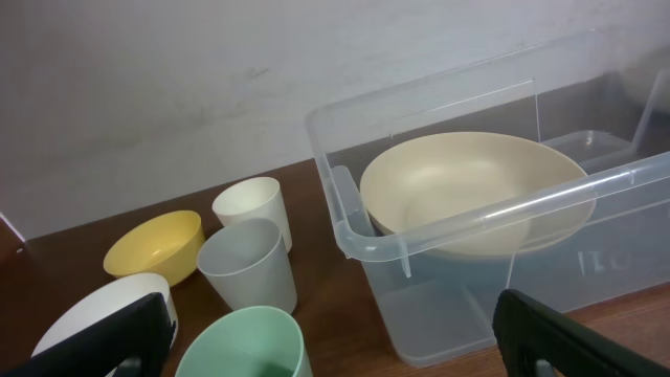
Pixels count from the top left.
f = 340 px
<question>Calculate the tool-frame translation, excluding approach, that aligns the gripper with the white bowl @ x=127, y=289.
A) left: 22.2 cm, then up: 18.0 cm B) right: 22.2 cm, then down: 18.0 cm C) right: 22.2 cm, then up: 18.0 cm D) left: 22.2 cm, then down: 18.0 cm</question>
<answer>D) left: 22.2 cm, then down: 18.0 cm</answer>
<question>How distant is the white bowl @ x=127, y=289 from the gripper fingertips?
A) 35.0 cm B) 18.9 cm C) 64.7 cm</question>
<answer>A) 35.0 cm</answer>
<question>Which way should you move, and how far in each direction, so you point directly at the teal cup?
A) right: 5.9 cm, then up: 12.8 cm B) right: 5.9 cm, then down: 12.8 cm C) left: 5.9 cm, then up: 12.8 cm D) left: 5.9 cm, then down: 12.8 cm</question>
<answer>D) left: 5.9 cm, then down: 12.8 cm</answer>
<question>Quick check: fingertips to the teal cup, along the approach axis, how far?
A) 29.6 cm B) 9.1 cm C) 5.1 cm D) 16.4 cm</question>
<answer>B) 9.1 cm</answer>
